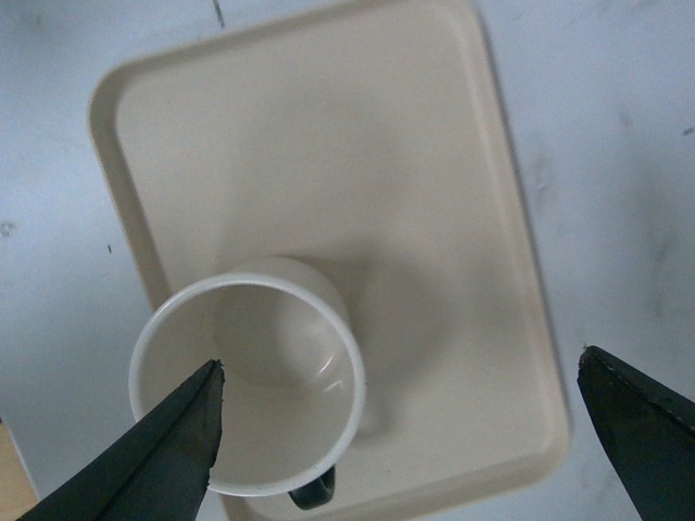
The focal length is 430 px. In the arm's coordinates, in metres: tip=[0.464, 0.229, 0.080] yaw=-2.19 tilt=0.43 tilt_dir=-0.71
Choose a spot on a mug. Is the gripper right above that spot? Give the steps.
Mug: at (268, 317)
Spot straight below the gripper: (348, 279)
Error right in the picture ≈ -0.045 m
Error up in the picture ≈ -0.023 m
Picture right, in the arm's axes = (cos(yaw), sin(yaw)) = (cos(-2.19), sin(-2.19)) = (-0.580, -0.814)
Picture up, in the arm's axes = (-sin(yaw), cos(yaw)) = (0.814, -0.580)
Move = error right × picture right + error up × picture up = -0.045 × (-0.580, -0.814) + (-0.023) × (0.814, -0.580) = (0.007, 0.050) m
New position = tip + move = (0.464, 0.229) + (0.007, 0.050) = (0.471, 0.279) m
Length of the move = √(0.007² + 0.050²) = 0.050 m
Lined up (within 0.02 m)? 0.050 ≥ 0.02, so no
